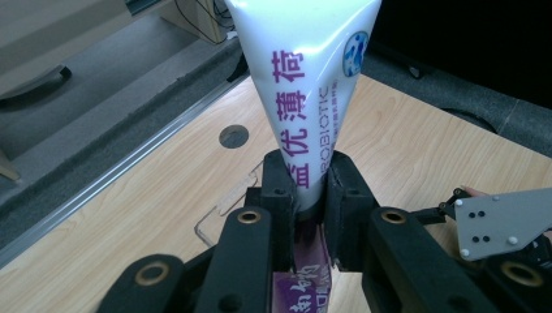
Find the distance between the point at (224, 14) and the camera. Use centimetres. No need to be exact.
Close to 173 centimetres.

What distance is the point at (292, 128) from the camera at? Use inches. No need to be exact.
Somewhere near 3 inches.

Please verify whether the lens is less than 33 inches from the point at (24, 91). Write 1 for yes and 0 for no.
0

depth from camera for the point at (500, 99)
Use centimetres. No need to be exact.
Close to 123 centimetres.

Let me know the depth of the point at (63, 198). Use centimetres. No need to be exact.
The depth is 116 centimetres.

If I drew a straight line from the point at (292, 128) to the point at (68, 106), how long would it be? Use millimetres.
approx 1759 millimetres

